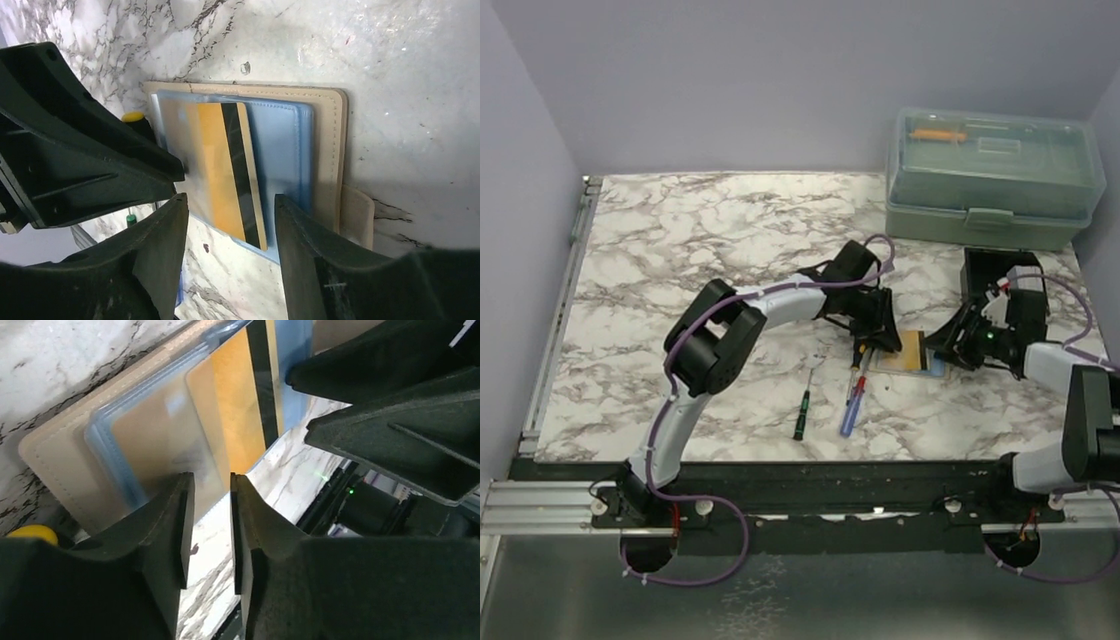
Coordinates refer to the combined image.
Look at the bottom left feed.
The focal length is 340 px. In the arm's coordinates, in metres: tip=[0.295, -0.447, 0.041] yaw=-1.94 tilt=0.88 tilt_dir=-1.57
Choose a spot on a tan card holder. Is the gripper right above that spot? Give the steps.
Tan card holder: pixel (62, 453)
Going straight down, the gripper lands at: (193, 470)
Gap right in the image ≈ -0.051 m
Gap up in the image ≈ 0.036 m
Image right, in the arm's axes = (cos(yaw), sin(yaw)) = (cos(-1.94), sin(-1.94)) = (-0.361, -0.933)
Image up, in the arm's axes = (-sin(yaw), cos(yaw)) = (0.933, -0.361)
Move = gap right × image right + gap up × image up = -0.051 × (-0.361, -0.933) + 0.036 × (0.933, -0.361) = (0.052, 0.035) m
Goal = tip + move = (0.295, -0.447) + (0.052, 0.035) = (0.347, -0.412) m
Distance to move = √(0.052² + 0.035²) = 0.063 m
Lined up (within 0.02 m)? 0.063 ≥ 0.02, so no
